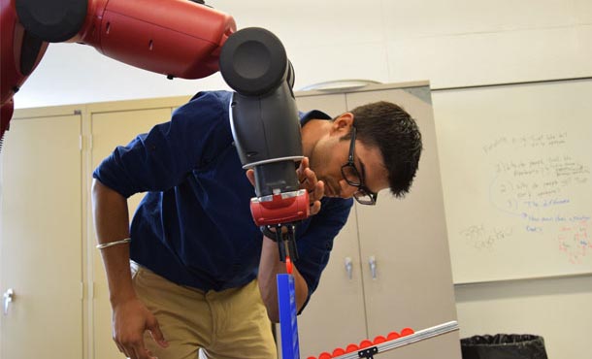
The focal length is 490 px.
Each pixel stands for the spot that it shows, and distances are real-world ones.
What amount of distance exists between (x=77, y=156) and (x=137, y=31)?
6.64ft

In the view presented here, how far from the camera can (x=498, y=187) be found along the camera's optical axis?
268 cm

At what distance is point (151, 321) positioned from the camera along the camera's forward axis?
998mm

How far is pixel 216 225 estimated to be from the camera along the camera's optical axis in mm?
1068

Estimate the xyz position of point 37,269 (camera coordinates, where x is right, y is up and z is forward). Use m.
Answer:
(-1.23, -0.43, 2.34)

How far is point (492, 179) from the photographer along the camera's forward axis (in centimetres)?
268

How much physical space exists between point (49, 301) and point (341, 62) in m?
1.96

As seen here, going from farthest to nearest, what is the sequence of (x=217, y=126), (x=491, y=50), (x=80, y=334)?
(x=491, y=50) > (x=80, y=334) > (x=217, y=126)

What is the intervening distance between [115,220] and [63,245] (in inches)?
61.1

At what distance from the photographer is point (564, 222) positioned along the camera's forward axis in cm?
265

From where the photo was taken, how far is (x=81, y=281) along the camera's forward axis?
2.34m

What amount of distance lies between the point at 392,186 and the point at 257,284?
45cm

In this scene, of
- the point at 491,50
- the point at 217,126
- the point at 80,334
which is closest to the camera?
the point at 217,126

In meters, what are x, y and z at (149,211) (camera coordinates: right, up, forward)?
(-0.35, -0.07, 1.17)

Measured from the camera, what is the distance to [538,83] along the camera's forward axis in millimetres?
2738

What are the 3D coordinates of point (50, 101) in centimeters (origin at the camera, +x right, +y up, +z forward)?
(-140, 45, 282)

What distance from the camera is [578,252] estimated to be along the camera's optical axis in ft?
8.67

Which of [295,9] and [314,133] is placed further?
[295,9]

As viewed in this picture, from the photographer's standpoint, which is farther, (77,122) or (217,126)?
(77,122)

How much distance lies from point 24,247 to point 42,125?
0.60m

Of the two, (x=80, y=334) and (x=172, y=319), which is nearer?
(x=172, y=319)

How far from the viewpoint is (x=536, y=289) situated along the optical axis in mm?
2676

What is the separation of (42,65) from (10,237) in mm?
1068
